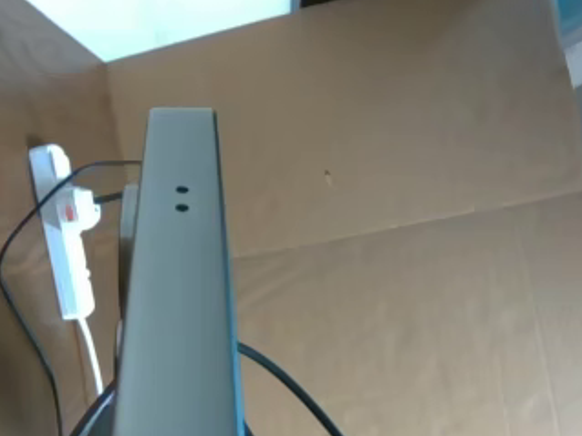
In terms of distance to the camera, between the point at (301,236) and the point at (41,369) the larger belongs to the point at (301,236).
In terms of distance to the camera, between the point at (455,135) and the point at (90,402) the larger belongs to the point at (455,135).
The distance from the camera to the point at (276,334) comes out to 108.8 cm.
The scene depth at the point at (431,8) is 109.8 cm.
The photo places the point at (489,166) at a depth of 108.5 cm.
